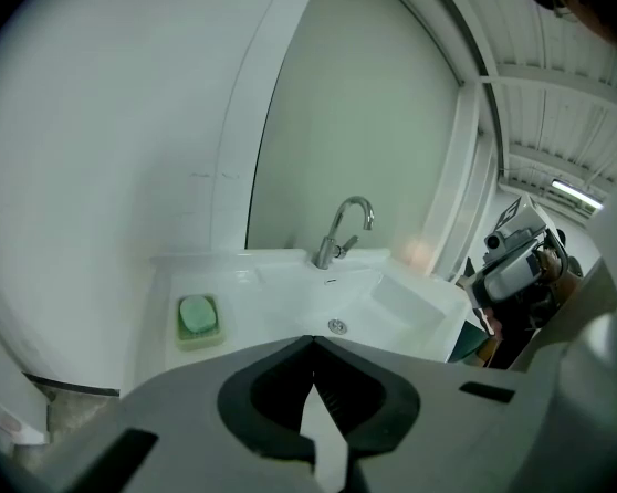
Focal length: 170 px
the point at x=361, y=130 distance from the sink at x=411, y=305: 31 in
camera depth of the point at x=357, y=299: 26 in
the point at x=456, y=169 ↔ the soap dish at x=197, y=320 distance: 74 in
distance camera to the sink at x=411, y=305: 23 in
